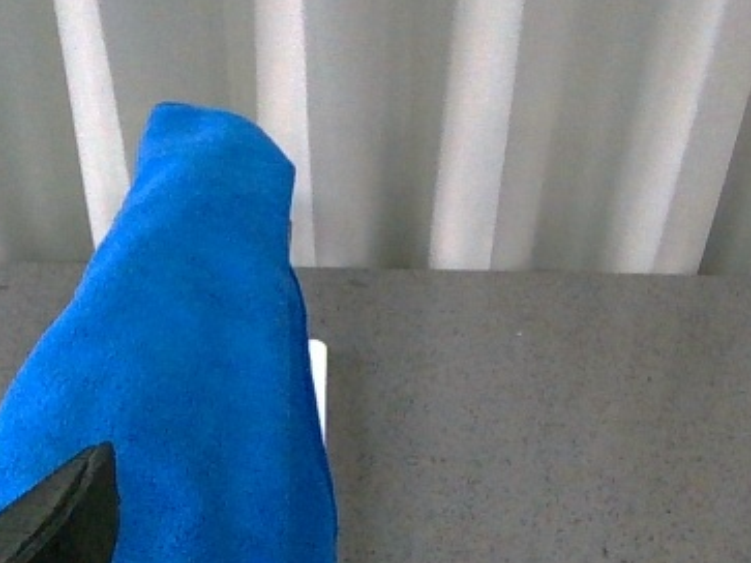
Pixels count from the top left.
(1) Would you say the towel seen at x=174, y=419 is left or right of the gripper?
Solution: For the towel seen at x=174, y=419, it's left.
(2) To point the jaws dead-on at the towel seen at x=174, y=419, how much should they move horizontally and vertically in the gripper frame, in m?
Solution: It's 0.07m left and 0.10m down in the gripper's frame.
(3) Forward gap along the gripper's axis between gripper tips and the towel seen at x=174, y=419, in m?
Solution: About 0.14m.
